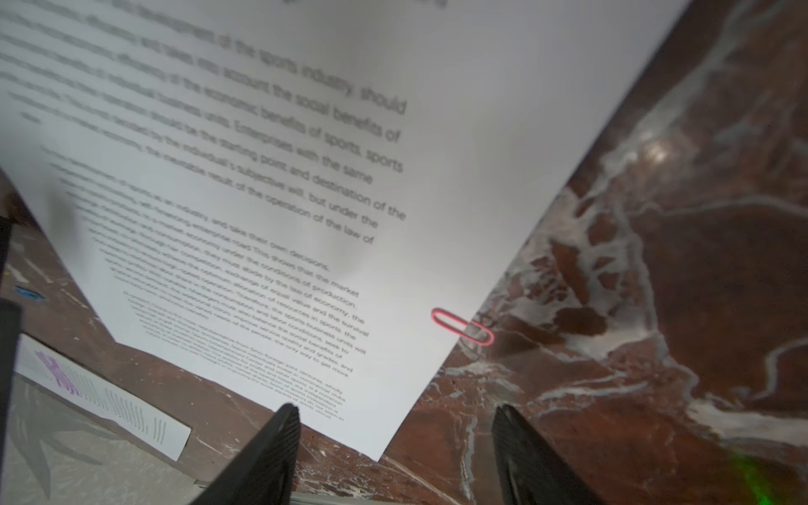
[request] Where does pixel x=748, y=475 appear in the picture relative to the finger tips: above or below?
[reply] In the picture, pixel x=748, y=475 is below the finger tips.
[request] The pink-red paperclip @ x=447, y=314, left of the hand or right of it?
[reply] From what I can see, right.
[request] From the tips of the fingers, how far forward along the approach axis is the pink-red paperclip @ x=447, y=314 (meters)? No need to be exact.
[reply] 0.02m in the pointing direction.
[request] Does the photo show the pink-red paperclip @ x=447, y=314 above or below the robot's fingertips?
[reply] The pink-red paperclip @ x=447, y=314 appears above the robot's fingertips in the photo.
